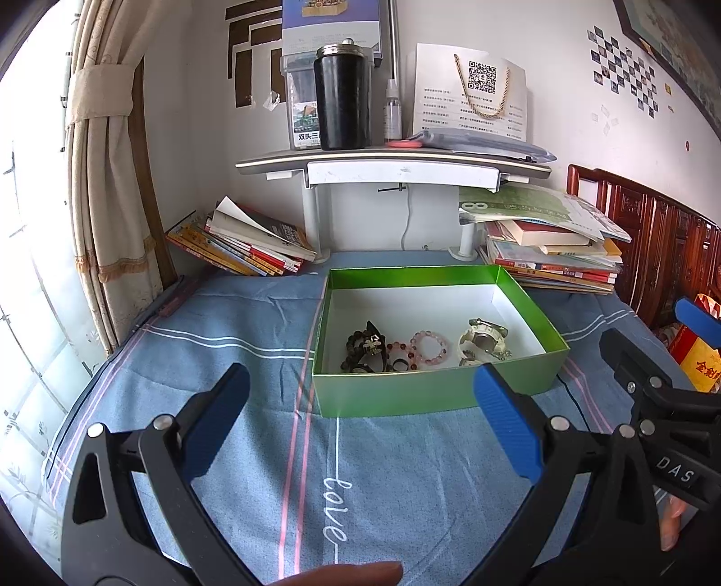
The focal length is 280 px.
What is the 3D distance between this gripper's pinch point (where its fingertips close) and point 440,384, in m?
0.15

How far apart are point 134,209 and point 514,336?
2.170ft

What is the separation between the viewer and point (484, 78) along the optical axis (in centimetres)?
36.3

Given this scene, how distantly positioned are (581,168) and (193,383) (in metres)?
0.97

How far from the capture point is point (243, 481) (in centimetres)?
20.1

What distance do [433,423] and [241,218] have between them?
17.82 inches

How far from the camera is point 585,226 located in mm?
335

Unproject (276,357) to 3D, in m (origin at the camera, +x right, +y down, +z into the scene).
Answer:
(-0.114, 0.096, 0.356)

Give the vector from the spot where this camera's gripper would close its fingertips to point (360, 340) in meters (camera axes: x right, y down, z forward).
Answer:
(0.000, 0.038, 0.243)

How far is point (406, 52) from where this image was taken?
43.7cm

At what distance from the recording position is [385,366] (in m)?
0.33

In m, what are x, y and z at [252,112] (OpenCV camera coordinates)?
(-0.246, -0.397, 0.508)

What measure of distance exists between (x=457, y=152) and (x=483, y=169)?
0.05m

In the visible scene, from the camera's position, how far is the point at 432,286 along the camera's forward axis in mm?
425

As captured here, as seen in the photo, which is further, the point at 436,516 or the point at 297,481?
the point at 297,481

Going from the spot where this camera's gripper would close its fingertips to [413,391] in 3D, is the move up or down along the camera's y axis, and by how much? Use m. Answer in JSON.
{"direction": "down", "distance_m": 0.066}

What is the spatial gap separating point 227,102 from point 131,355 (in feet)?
1.88

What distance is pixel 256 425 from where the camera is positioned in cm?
25.8

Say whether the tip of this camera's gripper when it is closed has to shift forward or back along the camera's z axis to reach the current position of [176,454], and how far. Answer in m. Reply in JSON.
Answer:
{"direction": "back", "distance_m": 0.076}

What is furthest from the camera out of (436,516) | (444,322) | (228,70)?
(228,70)

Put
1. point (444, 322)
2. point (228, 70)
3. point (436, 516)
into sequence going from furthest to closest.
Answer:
1. point (228, 70)
2. point (444, 322)
3. point (436, 516)

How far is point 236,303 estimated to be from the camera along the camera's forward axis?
1.516 feet

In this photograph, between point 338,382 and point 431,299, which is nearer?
point 338,382

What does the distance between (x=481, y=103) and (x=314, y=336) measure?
0.50m

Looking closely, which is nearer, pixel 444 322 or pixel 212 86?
pixel 444 322

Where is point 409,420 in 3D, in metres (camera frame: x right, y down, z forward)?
(0.053, 0.143, 0.268)

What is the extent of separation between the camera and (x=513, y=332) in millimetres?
369
